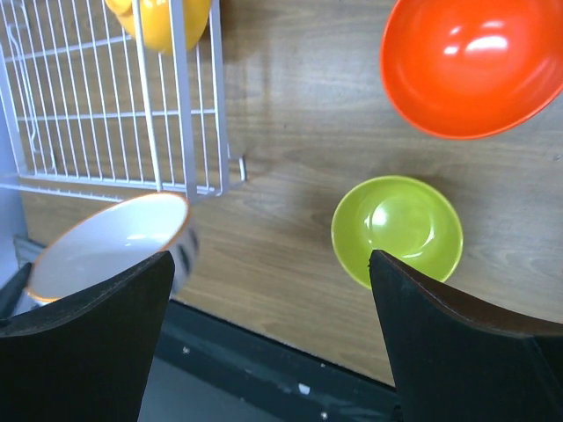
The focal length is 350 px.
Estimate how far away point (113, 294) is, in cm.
9.8
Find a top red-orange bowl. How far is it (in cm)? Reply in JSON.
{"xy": [471, 66], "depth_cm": 22.5}
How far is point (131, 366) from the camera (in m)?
0.11
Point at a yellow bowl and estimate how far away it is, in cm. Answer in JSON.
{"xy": [157, 34], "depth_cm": 31.8}
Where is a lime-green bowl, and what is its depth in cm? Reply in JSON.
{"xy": [396, 214], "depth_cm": 34.3}
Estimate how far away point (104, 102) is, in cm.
49.8
